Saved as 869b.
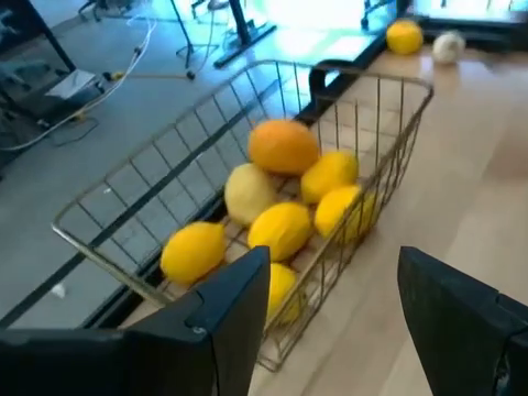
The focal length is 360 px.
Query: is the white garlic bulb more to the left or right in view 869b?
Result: right
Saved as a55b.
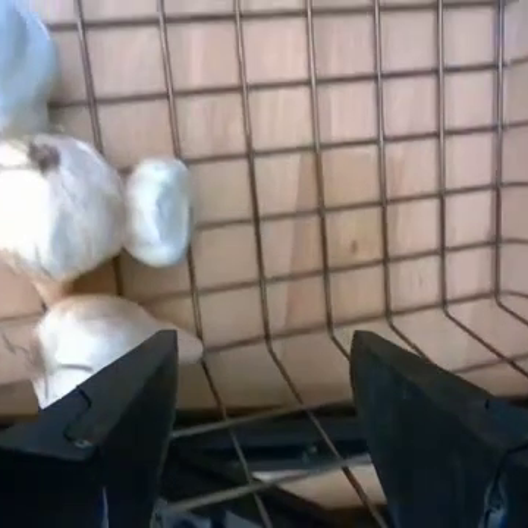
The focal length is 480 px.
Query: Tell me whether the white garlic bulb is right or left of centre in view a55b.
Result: left
